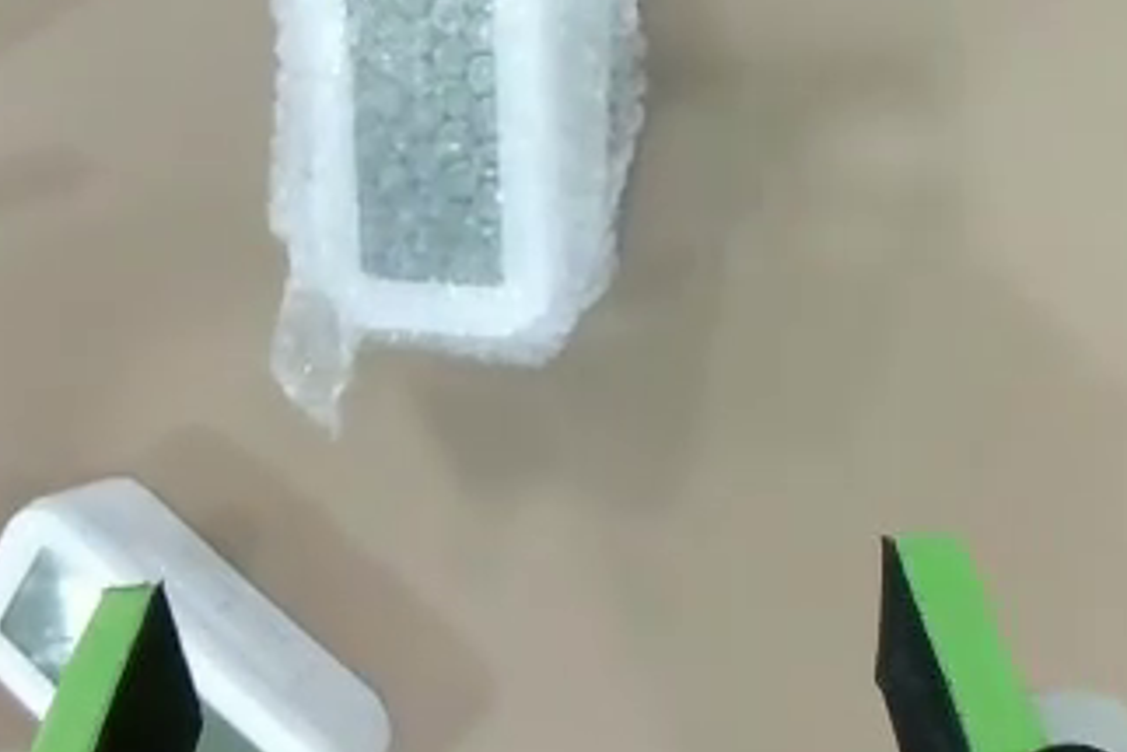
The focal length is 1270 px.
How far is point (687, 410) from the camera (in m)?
0.363
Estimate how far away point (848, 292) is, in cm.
34.9
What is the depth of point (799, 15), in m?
0.350
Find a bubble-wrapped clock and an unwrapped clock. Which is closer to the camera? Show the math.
Bubble-wrapped clock: at (446, 61), depth ≈ 31.3 cm
Unwrapped clock: at (285, 694), depth ≈ 36.3 cm
Compare the depths: 31.3 < 36.3
Closer: bubble-wrapped clock
